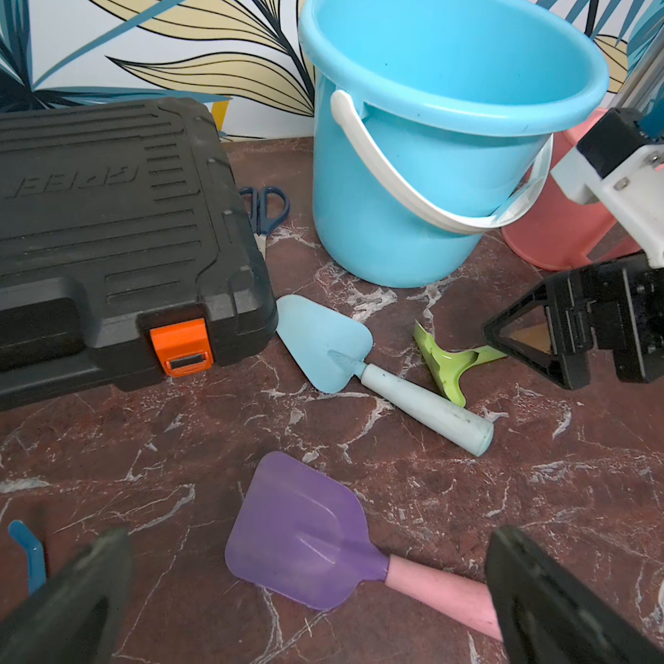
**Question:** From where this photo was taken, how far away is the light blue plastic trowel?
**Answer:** 331 mm

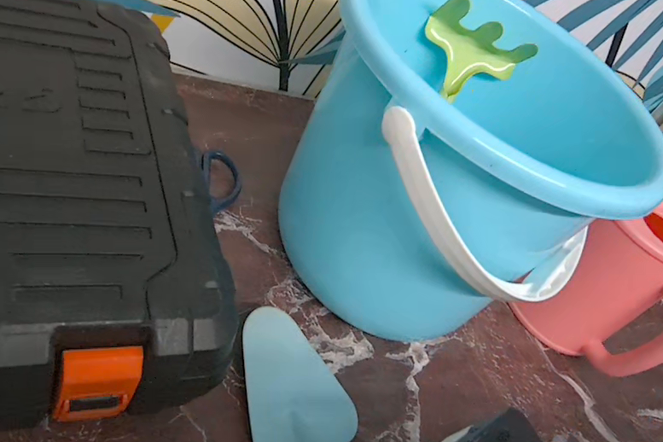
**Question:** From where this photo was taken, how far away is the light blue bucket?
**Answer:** 275 mm

